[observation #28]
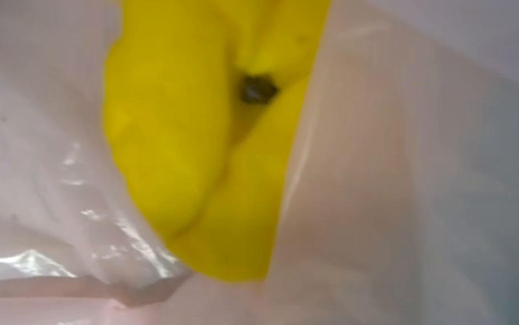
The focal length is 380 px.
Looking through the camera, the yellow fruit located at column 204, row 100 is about 3.6 inches away.
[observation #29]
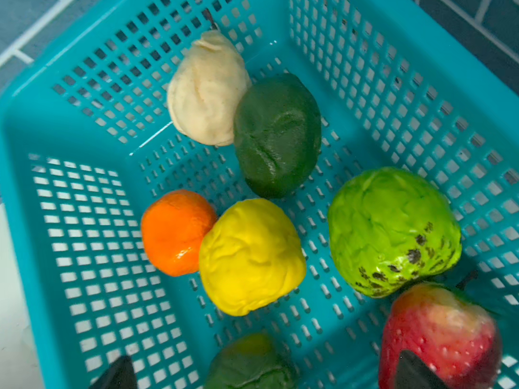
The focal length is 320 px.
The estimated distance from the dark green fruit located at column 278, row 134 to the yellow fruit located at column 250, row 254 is 3.1 inches.
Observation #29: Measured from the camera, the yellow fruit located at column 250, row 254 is 7.8 inches away.
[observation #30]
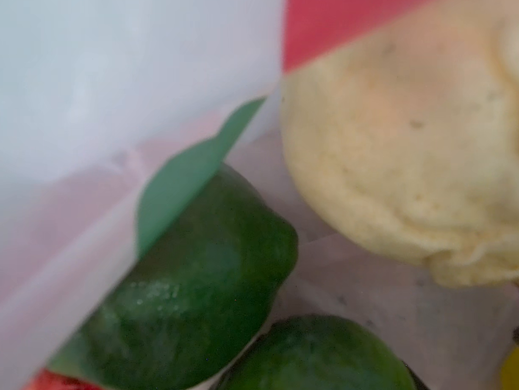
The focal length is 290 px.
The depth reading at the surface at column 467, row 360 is 3.5 inches.
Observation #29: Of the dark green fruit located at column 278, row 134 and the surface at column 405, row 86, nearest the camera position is the surface at column 405, row 86.
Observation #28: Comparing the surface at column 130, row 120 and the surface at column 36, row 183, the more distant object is the surface at column 36, row 183.
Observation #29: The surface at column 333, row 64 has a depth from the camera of 9.6 inches.
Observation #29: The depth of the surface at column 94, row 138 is 11.4 inches.
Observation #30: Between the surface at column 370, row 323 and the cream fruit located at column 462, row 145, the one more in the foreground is the cream fruit located at column 462, row 145.
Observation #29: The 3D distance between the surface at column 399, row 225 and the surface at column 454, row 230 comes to 1.2 inches.
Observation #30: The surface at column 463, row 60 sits 1.8 inches from the camera.
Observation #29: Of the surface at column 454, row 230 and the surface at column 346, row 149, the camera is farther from the surface at column 346, row 149.
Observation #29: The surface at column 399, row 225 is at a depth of 7.0 inches.
